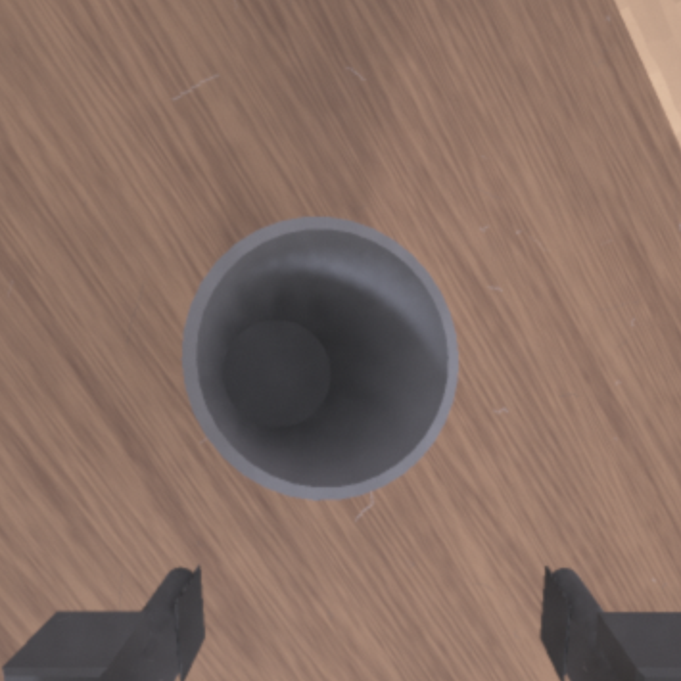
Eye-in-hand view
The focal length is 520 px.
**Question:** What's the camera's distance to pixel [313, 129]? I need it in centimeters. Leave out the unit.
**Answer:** 22.4

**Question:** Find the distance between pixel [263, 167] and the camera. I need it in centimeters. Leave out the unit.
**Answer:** 21.6

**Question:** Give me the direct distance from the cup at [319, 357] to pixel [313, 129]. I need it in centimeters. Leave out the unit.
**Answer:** 9.5

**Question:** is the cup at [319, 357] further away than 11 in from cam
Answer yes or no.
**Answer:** No.

